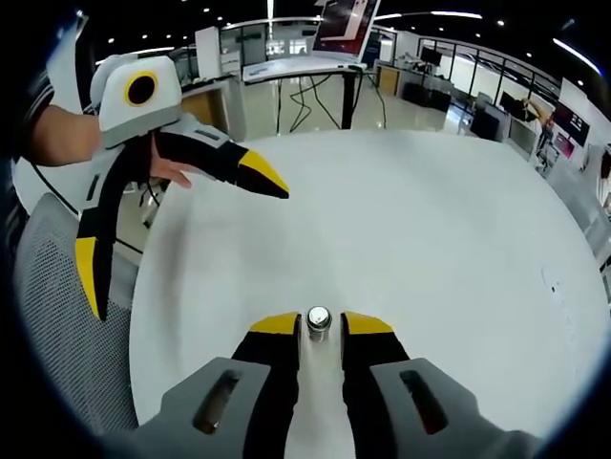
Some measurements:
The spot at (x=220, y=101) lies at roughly 140.9 centimeters from the camera.
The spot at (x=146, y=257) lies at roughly 19.0 centimeters from the camera.
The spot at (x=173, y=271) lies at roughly 18.2 centimeters from the camera.
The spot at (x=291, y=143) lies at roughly 36.4 centimeters from the camera.
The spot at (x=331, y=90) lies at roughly 300.4 centimeters from the camera.
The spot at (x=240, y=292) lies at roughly 17.2 centimeters from the camera.
